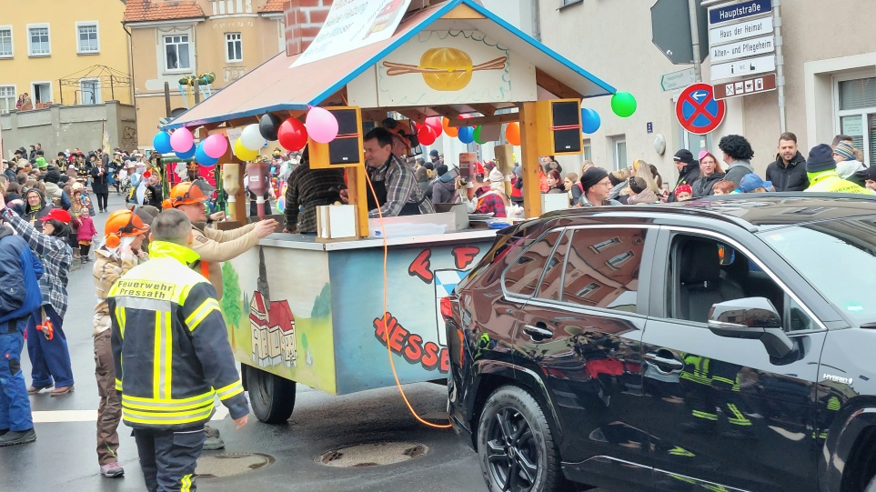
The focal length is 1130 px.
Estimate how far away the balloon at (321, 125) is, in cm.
749.2
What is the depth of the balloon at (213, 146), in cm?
1005.5
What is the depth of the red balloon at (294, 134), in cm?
782.0
